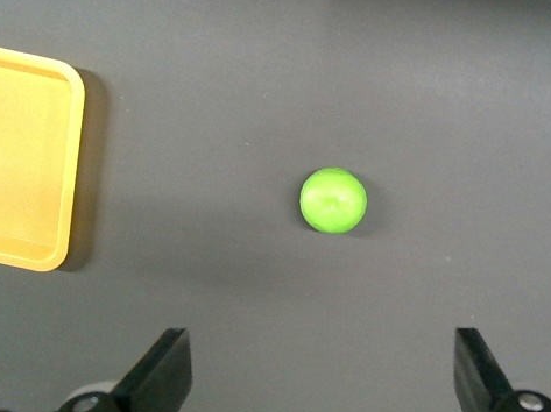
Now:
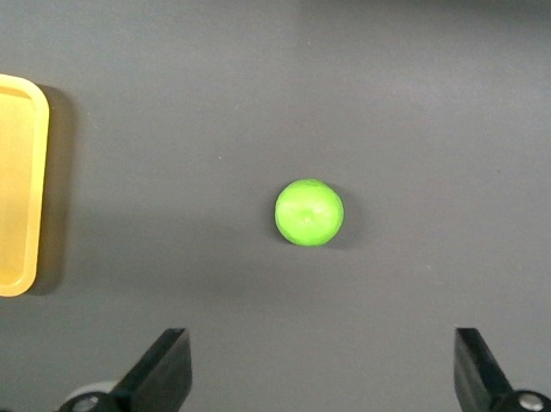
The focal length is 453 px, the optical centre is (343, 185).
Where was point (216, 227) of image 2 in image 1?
[241, 212]
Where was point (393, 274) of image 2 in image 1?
[412, 264]
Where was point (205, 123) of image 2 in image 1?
[234, 110]
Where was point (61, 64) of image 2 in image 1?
[96, 48]
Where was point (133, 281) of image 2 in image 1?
[159, 261]
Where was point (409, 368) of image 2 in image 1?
[425, 357]
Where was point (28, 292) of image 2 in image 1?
[58, 269]
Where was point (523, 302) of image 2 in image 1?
[540, 296]
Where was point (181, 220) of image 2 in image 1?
[207, 204]
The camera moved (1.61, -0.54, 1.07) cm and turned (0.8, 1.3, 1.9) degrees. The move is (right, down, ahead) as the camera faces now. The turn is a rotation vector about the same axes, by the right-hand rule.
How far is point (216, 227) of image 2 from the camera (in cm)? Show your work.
Match in image 1: (241, 212)
Lens distortion: small
With the camera's turn undone = (241, 212) rotated by (-0.8, -1.3, -1.9) degrees = (231, 222)
Disparity in x = 231 - 216 = 15 px
Pixels from centre = 231 - 343 = -112 px
Depth = (focal length * move right - pixels from centre * move ahead) / disparity = (453 * 1.61 - (-112) * 1.07) / 15 = (729.33 - (-119.84)) / 15 = 849.17 / 15 = 56.6 cm
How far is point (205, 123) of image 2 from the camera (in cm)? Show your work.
Match in image 1: (234, 110)
Lens distortion: small
With the camera's turn undone = (234, 110) rotated by (-0.8, -1.3, -1.9) degrees = (221, 120)
Disparity in x = 221 - 205 = 16 px
Pixels from centre = 221 - 343 = -122 px
Depth = (focal length * move right - pixels from centre * move ahead) / disparity = (453 * 1.61 - (-122) * 1.07) / 16 = (729.33 - (-130.54)) / 16 = 859.87 / 16 = 53.7 cm
